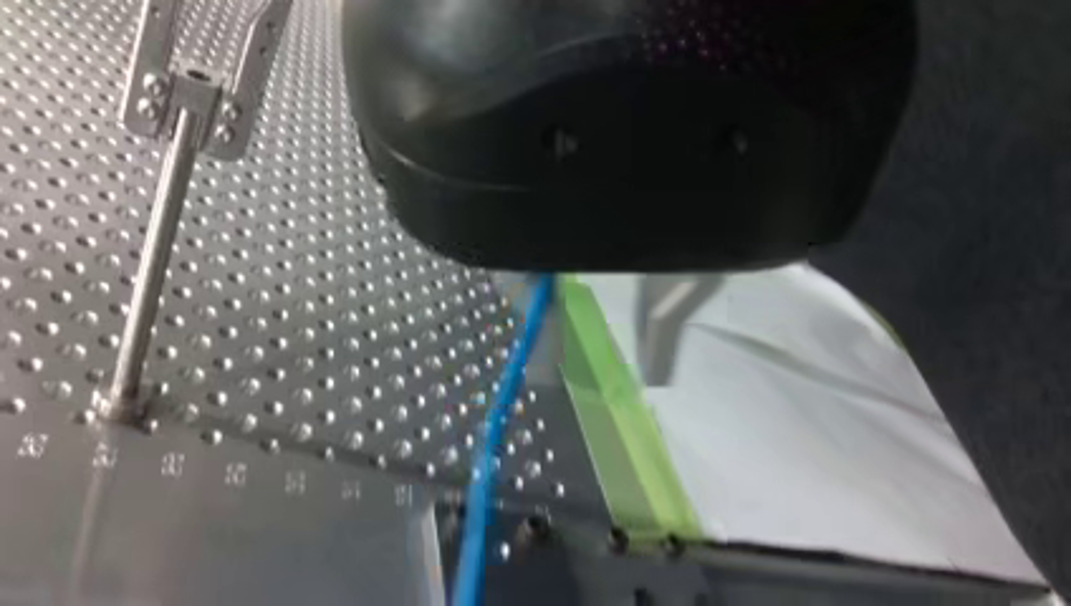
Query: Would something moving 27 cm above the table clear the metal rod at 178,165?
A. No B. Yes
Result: B
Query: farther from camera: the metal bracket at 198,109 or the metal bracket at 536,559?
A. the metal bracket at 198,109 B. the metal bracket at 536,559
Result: B
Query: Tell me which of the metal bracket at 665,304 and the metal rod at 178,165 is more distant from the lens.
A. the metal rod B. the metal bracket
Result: B
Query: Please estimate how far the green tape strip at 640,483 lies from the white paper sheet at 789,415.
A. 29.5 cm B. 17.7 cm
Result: B
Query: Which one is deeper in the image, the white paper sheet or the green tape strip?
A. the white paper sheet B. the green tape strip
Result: A
